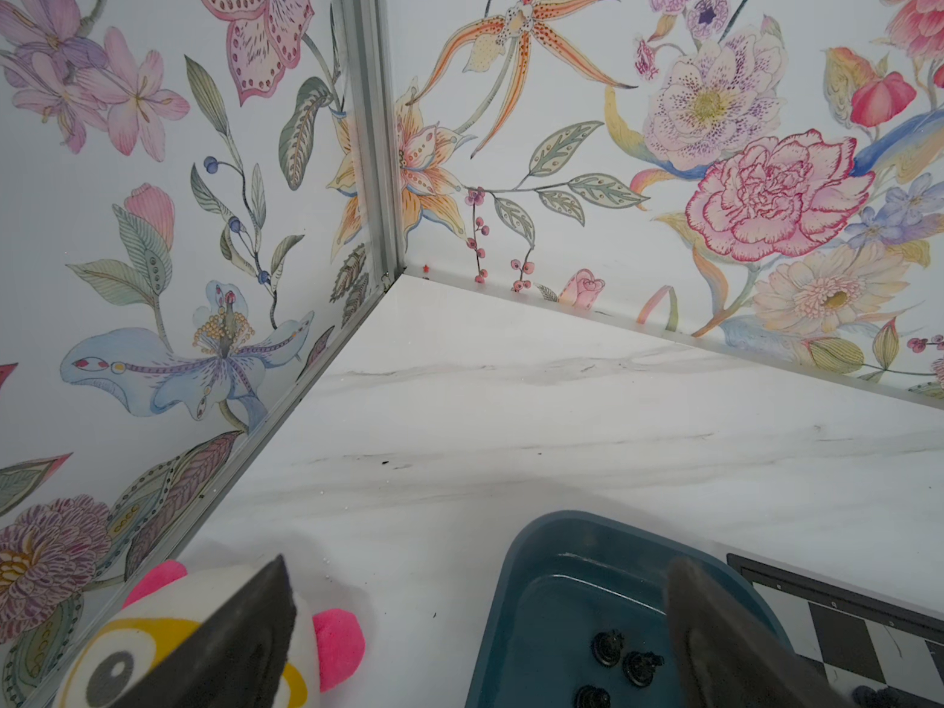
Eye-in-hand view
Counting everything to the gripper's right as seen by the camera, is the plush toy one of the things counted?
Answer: no
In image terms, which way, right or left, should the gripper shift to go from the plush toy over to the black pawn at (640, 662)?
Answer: right
